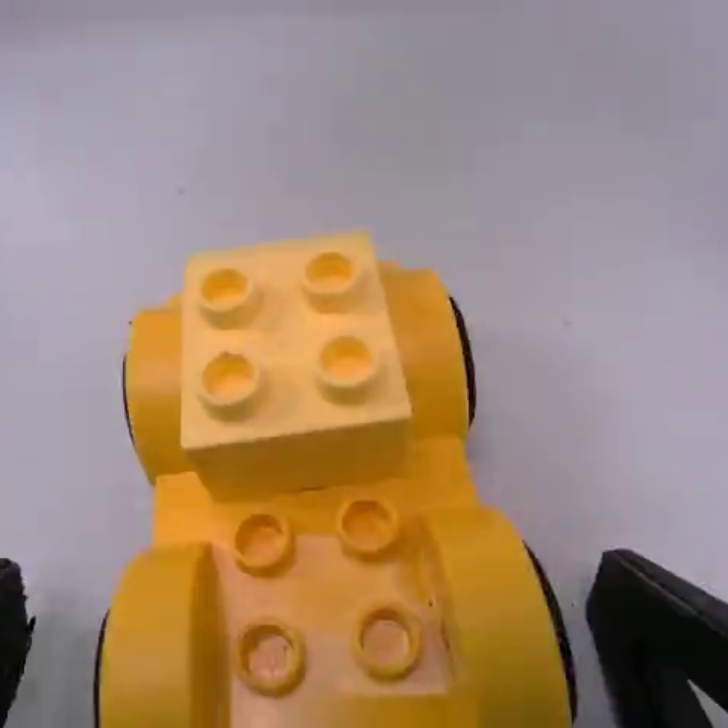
Relative to the gripper, where exactly is the pale-yellow four-stud plastic block at (x=291, y=332): left/right, above/below, ahead/behind? No need to be exact. Answer: The pale-yellow four-stud plastic block at (x=291, y=332) is 3 mm to the left, 38 mm up and 14 mm forward.
